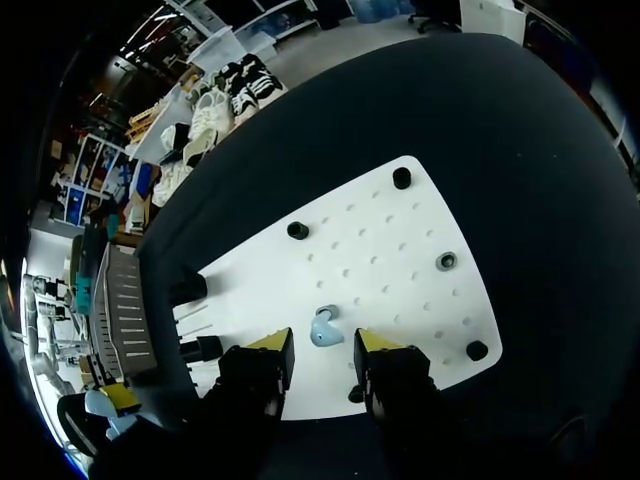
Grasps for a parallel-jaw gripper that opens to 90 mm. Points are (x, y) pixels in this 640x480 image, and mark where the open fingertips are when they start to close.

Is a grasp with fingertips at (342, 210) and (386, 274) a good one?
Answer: No

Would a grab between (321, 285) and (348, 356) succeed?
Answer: Yes

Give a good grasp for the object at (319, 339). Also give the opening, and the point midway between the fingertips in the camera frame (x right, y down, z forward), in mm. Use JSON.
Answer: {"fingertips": [[289, 320], [388, 323]], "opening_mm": 66, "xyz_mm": [7, 45, 126]}

